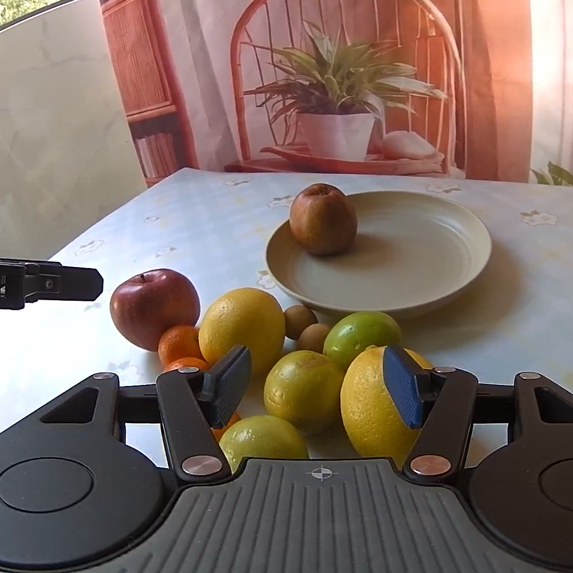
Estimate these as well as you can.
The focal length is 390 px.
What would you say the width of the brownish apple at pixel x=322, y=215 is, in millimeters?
61 millimeters

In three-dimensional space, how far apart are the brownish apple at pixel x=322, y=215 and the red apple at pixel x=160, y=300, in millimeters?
154 millimeters

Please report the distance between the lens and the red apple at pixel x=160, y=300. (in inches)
10.1 inches

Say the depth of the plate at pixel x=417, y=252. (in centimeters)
34.1 centimeters

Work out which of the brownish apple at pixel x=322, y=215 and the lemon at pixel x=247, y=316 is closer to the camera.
The lemon

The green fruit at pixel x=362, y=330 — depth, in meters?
0.215 meters

